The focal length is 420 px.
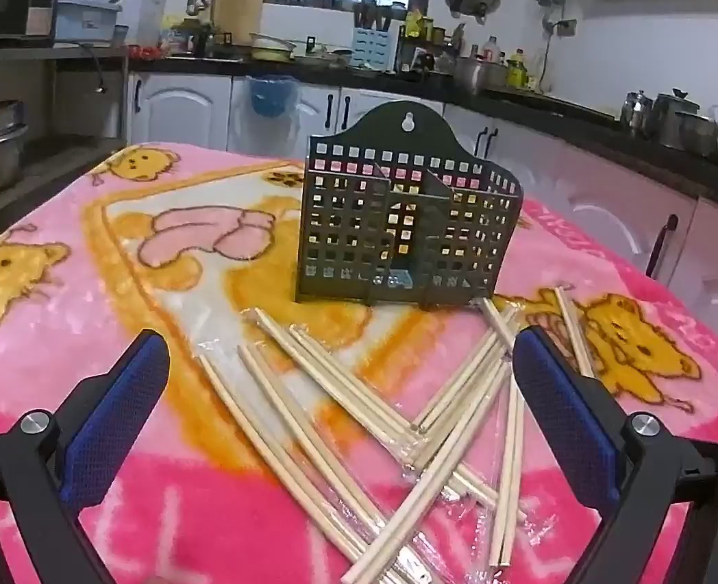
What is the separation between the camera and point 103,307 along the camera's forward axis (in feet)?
0.908

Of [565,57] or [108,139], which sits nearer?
[108,139]

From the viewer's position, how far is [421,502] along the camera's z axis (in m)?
0.179

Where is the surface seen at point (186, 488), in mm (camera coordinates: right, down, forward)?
(-79, 96, 173)

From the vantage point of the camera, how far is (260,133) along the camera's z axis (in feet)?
4.824

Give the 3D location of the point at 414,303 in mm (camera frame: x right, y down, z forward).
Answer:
(47, 11, 363)

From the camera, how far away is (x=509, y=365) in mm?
293

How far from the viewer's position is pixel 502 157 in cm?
107.4

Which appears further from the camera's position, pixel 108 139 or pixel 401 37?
pixel 401 37

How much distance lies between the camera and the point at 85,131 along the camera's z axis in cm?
134.5

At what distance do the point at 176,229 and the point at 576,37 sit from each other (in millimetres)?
1806

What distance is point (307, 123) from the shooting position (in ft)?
4.836

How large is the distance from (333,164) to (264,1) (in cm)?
191.6

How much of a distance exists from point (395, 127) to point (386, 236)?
0.341ft

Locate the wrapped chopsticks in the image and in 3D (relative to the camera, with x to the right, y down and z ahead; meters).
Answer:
(366, 409), at (0.005, 0.069, 0.242)

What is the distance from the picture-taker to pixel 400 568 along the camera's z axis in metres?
0.155

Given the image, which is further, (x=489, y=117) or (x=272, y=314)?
(x=489, y=117)

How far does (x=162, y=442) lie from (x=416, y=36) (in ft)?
6.681

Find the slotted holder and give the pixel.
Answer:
(404,224)
